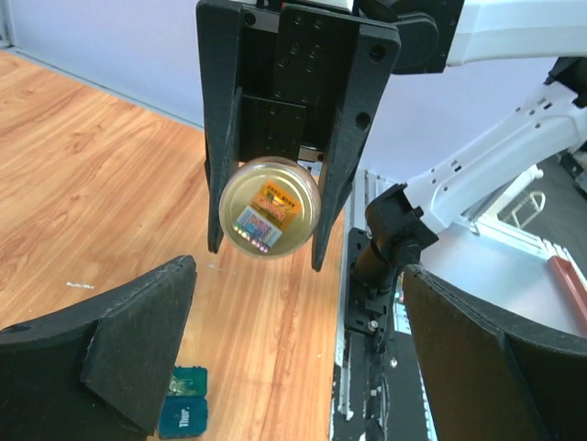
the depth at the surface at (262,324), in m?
Roughly 0.424 m.
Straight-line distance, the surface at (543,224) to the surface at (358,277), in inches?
Roughly 124.4 in.
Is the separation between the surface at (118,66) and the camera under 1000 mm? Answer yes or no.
Yes.
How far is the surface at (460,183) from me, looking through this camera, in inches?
Roughly 15.8 in.
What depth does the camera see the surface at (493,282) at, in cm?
Roughly 65.9 cm.
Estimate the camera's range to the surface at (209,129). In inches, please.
Roughly 7.2 in.
